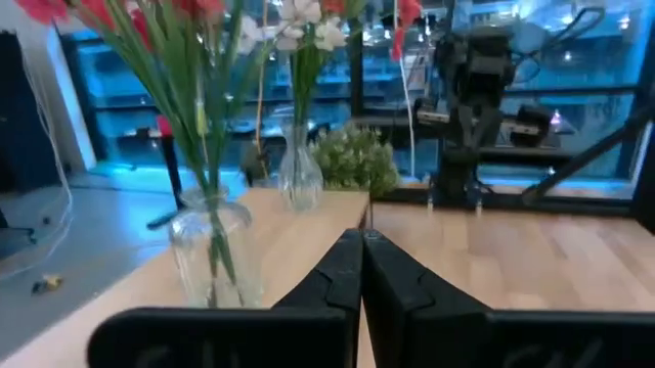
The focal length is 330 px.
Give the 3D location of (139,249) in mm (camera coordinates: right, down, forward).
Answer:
(-1556, 510, 2685)

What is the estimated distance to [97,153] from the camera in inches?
167.42

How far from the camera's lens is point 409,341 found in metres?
0.063

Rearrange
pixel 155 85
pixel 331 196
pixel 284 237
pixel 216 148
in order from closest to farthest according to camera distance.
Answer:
pixel 155 85 < pixel 216 148 < pixel 284 237 < pixel 331 196

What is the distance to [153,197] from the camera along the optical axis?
378.0 cm

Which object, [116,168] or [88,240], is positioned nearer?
[88,240]

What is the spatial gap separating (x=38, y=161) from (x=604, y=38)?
17.557 feet

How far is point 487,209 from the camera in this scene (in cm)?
76.0

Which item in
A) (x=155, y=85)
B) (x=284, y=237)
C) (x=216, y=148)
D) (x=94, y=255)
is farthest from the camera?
(x=94, y=255)

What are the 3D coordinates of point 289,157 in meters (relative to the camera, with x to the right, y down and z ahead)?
(-0.054, -0.039, 0.434)

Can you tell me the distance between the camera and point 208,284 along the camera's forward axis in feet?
0.827

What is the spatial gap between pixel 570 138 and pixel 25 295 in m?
3.133

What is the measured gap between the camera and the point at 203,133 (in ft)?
0.762

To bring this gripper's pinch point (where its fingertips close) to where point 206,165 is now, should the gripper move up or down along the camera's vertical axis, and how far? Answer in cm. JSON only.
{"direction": "up", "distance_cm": 3.5}

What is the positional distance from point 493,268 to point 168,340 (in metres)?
0.601

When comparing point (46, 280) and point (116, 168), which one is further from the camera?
point (116, 168)

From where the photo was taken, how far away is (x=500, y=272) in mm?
538

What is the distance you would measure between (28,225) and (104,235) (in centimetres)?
75.6

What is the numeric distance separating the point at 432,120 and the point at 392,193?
0.354 m

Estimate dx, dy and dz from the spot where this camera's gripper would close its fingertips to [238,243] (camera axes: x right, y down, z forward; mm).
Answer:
(-81, 25, 147)

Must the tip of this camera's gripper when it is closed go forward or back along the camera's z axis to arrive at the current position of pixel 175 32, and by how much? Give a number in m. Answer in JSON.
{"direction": "forward", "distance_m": 0.093}

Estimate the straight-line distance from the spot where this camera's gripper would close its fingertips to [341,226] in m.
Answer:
0.297

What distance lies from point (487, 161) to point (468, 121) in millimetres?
626

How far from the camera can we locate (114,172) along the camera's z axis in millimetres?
4307

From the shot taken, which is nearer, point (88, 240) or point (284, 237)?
point (284, 237)

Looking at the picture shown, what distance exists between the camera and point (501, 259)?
0.572 metres

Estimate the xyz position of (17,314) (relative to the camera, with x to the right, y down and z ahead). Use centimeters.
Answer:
(-191.0, 77.6, 200.9)
